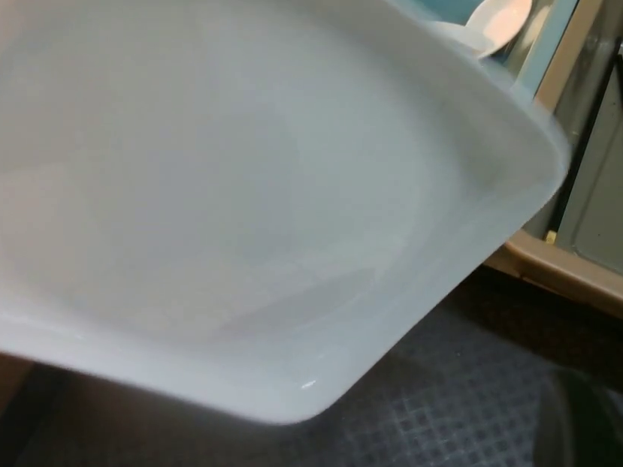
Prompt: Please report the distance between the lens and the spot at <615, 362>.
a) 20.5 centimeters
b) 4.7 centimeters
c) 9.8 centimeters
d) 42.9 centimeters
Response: d

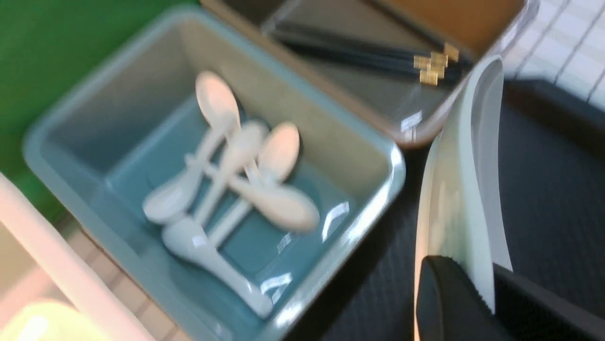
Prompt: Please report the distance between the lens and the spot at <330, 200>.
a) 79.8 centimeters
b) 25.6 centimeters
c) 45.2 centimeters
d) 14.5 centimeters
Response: c

